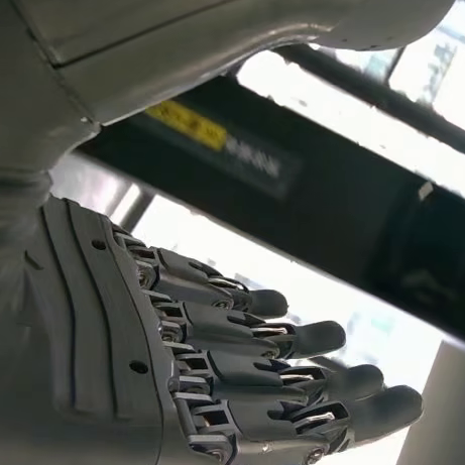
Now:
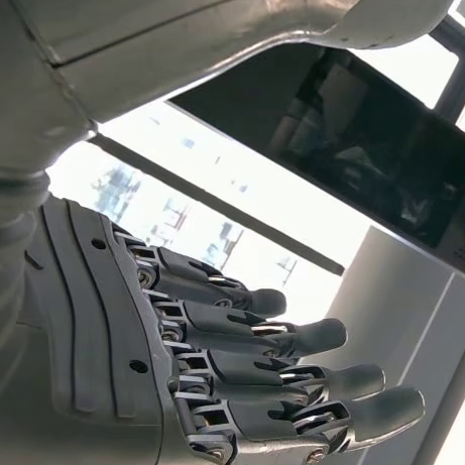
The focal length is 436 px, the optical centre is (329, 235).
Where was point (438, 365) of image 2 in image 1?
out of view
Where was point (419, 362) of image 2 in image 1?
out of view
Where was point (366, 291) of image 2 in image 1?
[444, 427]
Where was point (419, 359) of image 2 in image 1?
out of view
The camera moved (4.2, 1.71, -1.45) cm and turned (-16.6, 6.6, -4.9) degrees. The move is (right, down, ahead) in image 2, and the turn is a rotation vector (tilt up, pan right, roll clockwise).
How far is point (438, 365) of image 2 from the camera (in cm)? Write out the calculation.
Same point in image 1: out of view, so can't triangulate
Estimated depth ≈ 205.5 cm
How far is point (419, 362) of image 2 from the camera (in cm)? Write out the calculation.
Same point in image 1: out of view, so can't triangulate
Estimated depth ≈ 204.4 cm
